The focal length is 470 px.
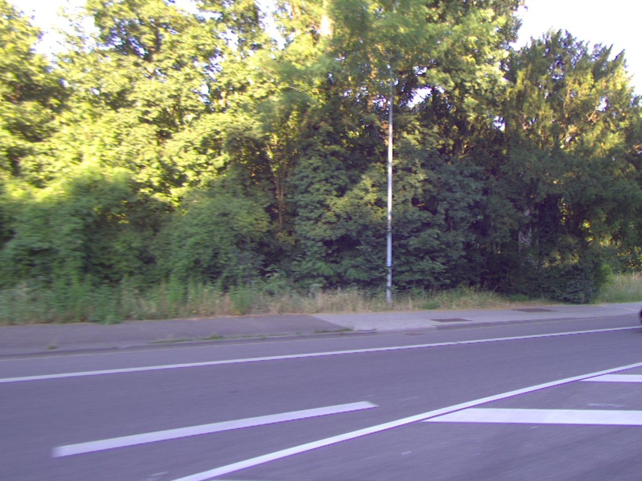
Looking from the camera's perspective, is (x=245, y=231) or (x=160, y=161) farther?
(x=160, y=161)

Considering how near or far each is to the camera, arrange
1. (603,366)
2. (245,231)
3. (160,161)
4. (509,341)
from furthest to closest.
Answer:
(160,161)
(245,231)
(509,341)
(603,366)

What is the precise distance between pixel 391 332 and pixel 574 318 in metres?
7.06

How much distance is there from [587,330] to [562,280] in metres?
8.99

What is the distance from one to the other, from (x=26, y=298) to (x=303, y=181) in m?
8.95

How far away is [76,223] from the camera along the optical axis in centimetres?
1318

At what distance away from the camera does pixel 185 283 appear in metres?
15.2

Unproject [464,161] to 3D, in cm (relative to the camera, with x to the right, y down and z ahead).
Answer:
(676, -357, 2195)

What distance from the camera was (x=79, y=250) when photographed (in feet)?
43.1

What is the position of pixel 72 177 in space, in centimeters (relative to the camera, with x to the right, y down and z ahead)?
(-713, -175, 1409)

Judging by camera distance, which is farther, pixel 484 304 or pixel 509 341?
pixel 484 304

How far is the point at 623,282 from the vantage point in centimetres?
2642

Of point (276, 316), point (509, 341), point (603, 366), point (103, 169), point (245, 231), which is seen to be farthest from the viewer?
point (245, 231)

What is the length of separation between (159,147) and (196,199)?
6.61 ft

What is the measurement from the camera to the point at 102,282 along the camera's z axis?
39.6 ft

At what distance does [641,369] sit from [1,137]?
18.6 meters

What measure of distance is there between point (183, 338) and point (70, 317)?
393 centimetres

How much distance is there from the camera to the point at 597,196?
55.8 ft

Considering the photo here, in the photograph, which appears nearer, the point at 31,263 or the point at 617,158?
the point at 31,263

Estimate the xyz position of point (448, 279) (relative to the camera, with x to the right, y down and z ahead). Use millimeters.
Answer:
(5518, 1631, 20126)

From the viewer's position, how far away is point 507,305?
17406 millimetres

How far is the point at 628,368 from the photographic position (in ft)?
22.7

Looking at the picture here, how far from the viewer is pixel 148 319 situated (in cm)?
1224
